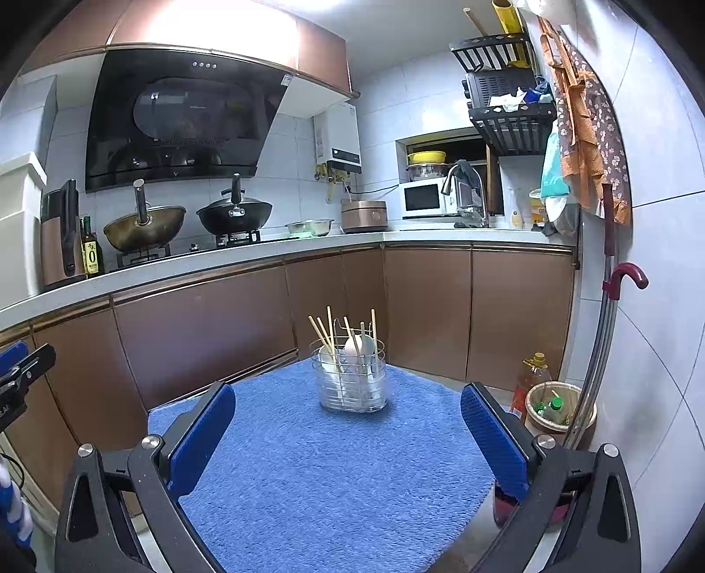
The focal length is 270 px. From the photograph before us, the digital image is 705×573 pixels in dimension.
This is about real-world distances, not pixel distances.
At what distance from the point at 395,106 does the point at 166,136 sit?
5.153 feet

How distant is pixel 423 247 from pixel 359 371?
858 mm

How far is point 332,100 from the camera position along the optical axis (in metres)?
1.261

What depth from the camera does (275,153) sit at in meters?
1.395

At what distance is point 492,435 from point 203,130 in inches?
50.03

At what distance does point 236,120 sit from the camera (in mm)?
926

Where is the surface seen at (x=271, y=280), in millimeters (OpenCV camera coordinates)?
(-248, -85, 852)

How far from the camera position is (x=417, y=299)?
1.280 m

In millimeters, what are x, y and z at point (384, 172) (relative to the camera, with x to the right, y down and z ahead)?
(258, -972, 1779)

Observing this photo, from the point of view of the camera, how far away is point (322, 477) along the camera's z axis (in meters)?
0.354

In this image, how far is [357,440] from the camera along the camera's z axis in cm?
43.5

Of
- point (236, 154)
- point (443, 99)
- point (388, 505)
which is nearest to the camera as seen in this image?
point (388, 505)

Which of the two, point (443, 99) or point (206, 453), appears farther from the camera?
point (443, 99)

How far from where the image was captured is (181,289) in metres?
0.621

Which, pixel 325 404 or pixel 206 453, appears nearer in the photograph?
pixel 206 453

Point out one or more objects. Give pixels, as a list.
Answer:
- clear wire-ringed utensil holder [353, 386]
- pale wooden chopsticks [325, 332]

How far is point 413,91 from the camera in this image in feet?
4.696

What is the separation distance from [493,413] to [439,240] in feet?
3.769
